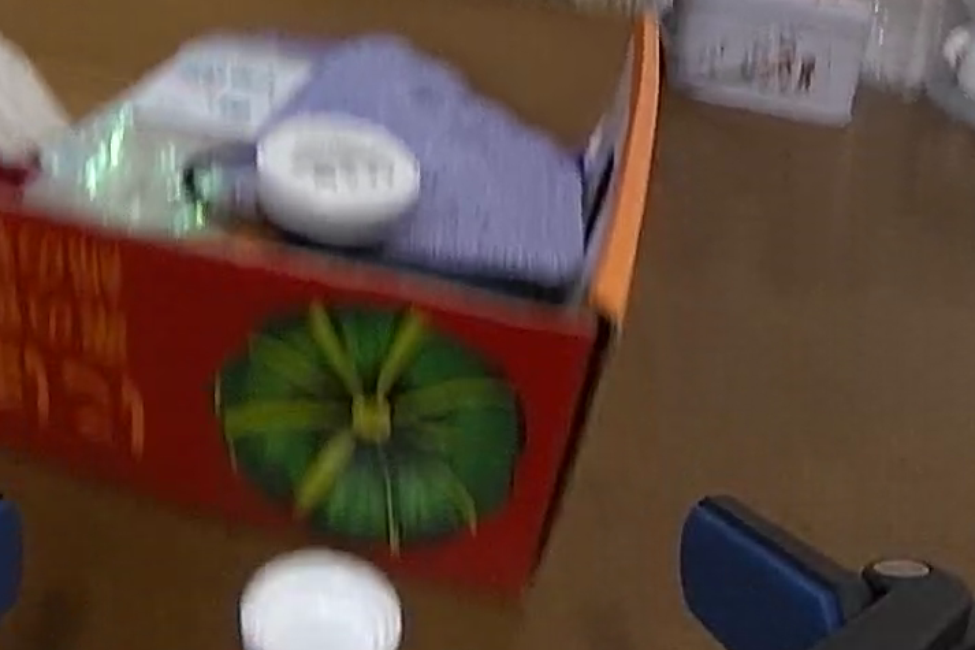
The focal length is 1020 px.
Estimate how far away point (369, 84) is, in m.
0.32
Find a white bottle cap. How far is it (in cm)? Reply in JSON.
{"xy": [319, 617], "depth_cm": 18.3}
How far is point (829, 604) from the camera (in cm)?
9.6
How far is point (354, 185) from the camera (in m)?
0.24
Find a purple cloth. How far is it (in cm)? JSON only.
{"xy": [501, 185], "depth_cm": 28.1}
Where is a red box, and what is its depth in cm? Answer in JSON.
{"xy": [189, 371], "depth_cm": 19.4}
